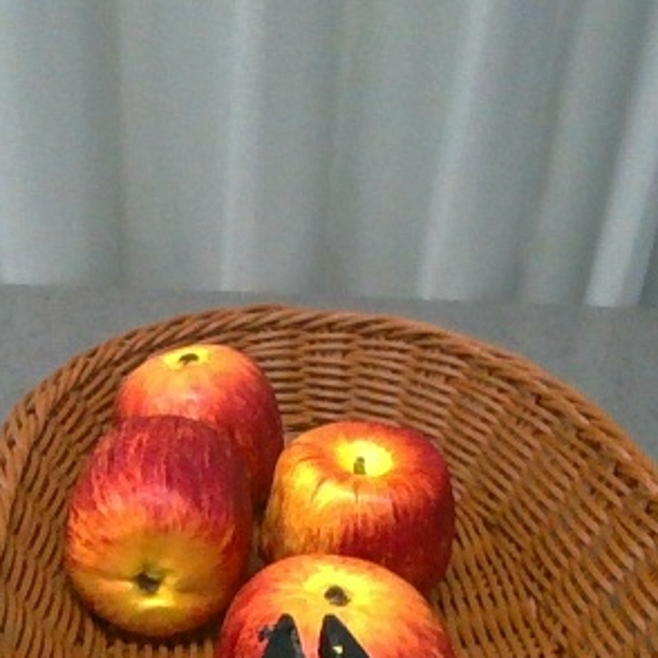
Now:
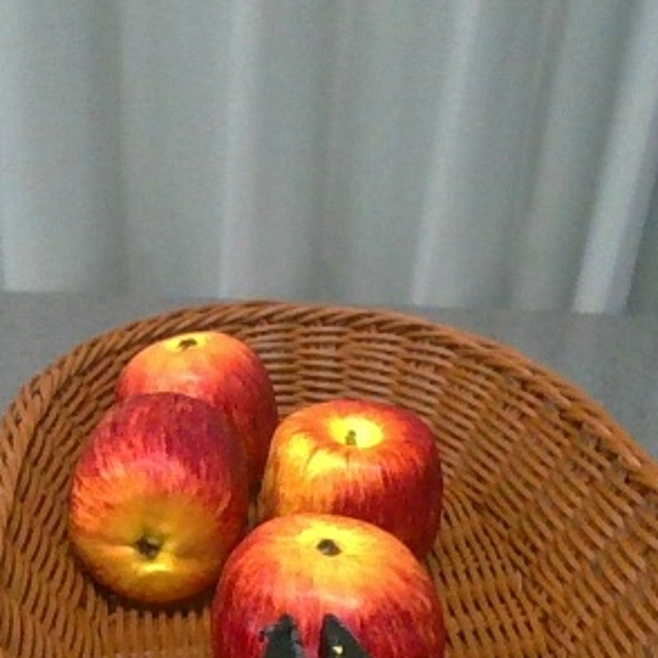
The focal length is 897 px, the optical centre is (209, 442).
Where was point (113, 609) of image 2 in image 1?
[111, 642]
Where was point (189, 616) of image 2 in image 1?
[190, 649]
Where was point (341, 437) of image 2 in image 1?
[349, 464]
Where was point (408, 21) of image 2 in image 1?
[418, 4]
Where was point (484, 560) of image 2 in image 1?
[496, 585]
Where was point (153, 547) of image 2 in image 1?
[153, 582]
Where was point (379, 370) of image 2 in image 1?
[387, 379]
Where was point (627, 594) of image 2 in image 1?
[648, 632]
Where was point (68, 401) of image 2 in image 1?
[64, 418]
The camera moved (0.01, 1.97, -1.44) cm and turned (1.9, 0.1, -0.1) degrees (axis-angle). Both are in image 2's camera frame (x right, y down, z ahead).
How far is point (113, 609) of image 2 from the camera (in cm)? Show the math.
Same point in image 1: (111, 642)
Lens distortion: small
Without the rotation = (111, 642) rotated by (-1.9, -0.1, 0.1) degrees = (108, 673)
Parallax in y = 673 - 609 = 64 px
Pixels from centre = 673 - 442 = 231 px
Depth = (focal length * move down - pixels from centre * move ahead) / parallax = (897 * 1.97 - 231 * (-1.44)) / 64 = (1767.09 - (-332.64)) / 64 = 2099.73 / 64 = 32.8 cm
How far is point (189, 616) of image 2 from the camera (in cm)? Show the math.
Same point in image 1: (190, 649)
Lens distortion: small
Without the rotation = (190, 649) rotated by (-1.9, -0.1, 0.1) degrees = (188, 681)
Parallax in y = 681 - 616 = 65 px
Pixels from centre = 681 - 442 = 239 px
Depth = (focal length * move down - pixels from centre * move ahead) / parallax = (897 * 1.97 - 239 * (-1.44)) / 65 = (1767.09 - (-344.16)) / 65 = 2111.25 / 65 = 32.5 cm
